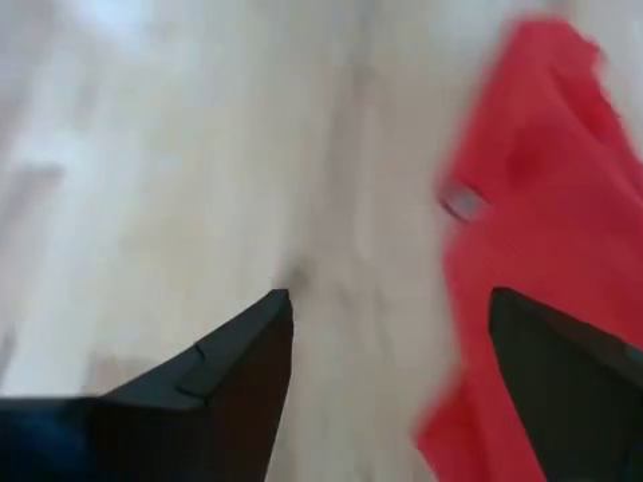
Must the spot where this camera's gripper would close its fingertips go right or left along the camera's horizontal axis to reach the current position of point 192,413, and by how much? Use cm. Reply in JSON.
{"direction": "left", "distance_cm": 3.4}

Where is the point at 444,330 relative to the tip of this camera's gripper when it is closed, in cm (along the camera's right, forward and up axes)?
(3.5, 7.6, -2.0)

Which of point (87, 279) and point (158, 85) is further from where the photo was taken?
point (158, 85)

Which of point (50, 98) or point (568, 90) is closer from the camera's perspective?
point (568, 90)

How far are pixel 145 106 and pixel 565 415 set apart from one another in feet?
0.860

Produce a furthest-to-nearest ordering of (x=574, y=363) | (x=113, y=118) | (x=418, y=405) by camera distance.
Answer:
(x=113, y=118) → (x=418, y=405) → (x=574, y=363)

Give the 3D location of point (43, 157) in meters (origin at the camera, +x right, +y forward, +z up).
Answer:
(-0.162, 0.265, 0.049)

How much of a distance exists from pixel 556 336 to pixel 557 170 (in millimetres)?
141

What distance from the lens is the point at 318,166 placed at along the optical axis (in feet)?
0.733

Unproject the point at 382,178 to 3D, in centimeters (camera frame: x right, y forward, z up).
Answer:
(3.1, 21.3, 3.1)

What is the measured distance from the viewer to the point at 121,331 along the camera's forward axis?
21.7 centimetres

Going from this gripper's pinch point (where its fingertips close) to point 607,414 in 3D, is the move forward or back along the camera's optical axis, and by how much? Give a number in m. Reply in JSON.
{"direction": "back", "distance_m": 0.046}

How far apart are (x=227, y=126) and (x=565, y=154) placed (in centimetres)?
17.3

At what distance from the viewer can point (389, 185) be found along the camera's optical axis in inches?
8.32

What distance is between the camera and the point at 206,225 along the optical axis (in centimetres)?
22.6

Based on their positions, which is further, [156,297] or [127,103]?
[127,103]

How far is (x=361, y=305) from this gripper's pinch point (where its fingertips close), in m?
0.088

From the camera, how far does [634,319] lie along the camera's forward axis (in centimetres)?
16.6

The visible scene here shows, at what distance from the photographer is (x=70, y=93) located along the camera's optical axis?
27.8 centimetres

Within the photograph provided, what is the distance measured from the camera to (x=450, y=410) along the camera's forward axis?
173 mm

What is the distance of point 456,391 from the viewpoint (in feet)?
0.573

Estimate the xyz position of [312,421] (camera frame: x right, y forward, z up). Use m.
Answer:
(-0.003, 0.184, -0.076)

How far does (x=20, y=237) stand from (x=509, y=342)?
0.260 m

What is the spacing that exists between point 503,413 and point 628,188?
0.111m

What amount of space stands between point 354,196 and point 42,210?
176 millimetres

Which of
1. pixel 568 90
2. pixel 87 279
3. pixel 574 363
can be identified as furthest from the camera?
pixel 87 279

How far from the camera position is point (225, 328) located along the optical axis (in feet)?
0.269
